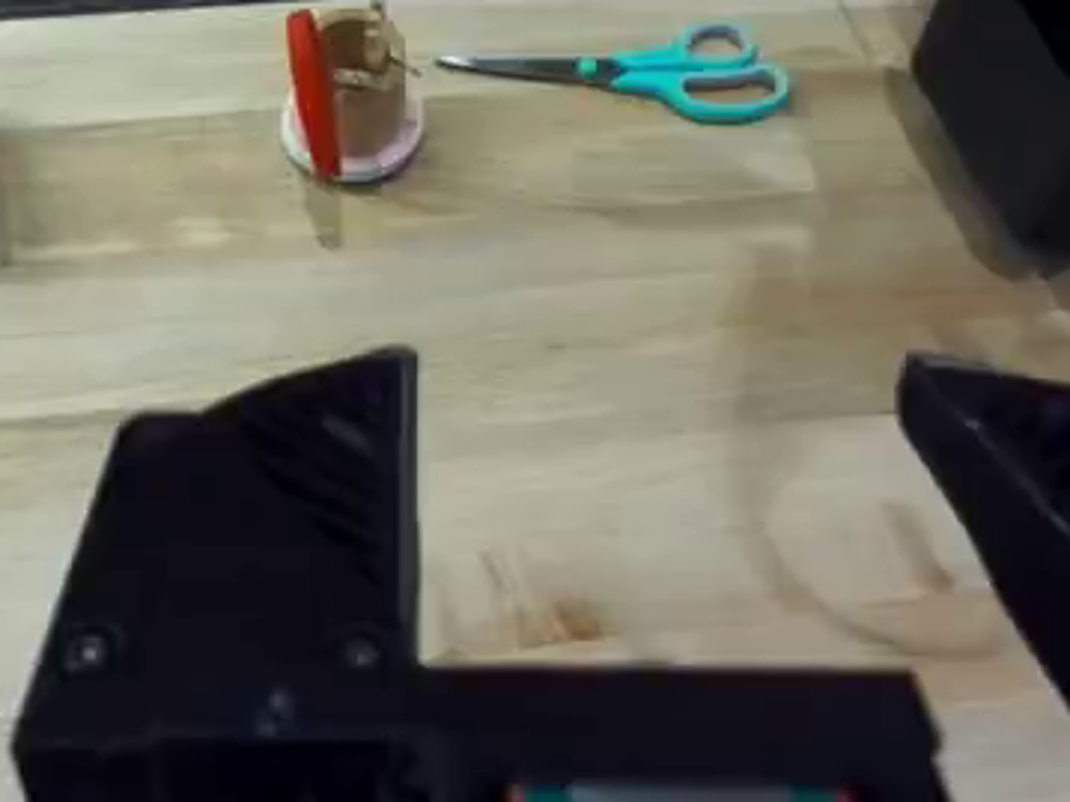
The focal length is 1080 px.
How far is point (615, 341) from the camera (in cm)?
55.7
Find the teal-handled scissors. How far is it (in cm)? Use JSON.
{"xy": [663, 73], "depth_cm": 64.2}
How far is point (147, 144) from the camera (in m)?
0.615
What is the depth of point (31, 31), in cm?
65.8
